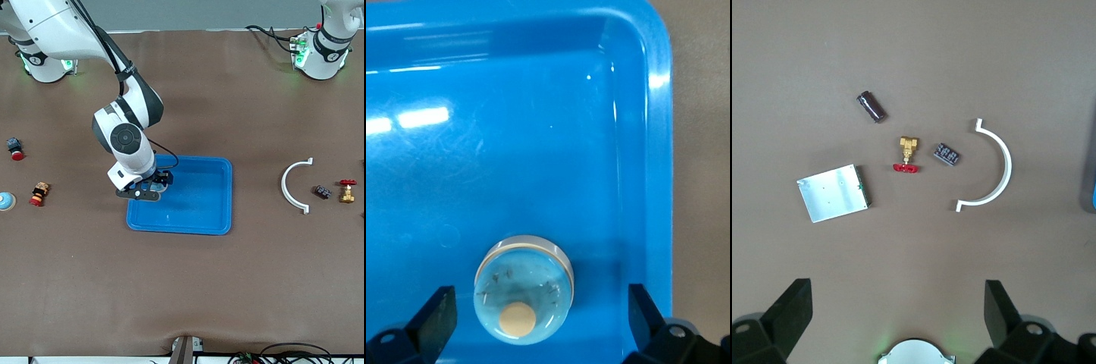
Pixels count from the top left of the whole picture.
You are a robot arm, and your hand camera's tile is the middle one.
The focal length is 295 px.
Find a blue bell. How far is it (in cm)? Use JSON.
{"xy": [524, 287], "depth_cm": 16.2}
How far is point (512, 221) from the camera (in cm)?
19.1
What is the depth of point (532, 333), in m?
0.162
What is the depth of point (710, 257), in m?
0.195
